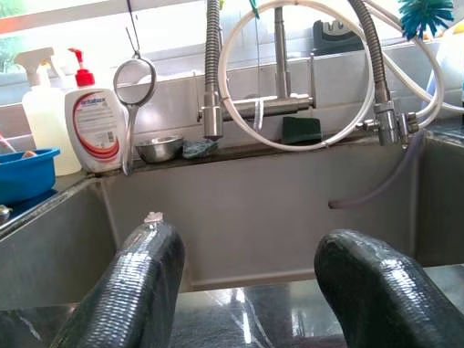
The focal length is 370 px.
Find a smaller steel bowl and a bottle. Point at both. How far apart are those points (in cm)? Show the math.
Smaller steel bowl: pixel (159, 150), depth ~ 59.4 cm
Bottle: pixel (42, 102), depth ~ 58.9 cm
Difference across the image ~ 20.4 cm
Depth difference = 59.4 - 58.9 = 0.5 cm
Straight-line distance = sqrt(difference across the image**2 + depth difference**2) = sqrt(20.4**2 + 0.5**2) = 20.4 cm
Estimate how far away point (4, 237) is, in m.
0.37
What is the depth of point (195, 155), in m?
0.58
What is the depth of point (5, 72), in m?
0.70
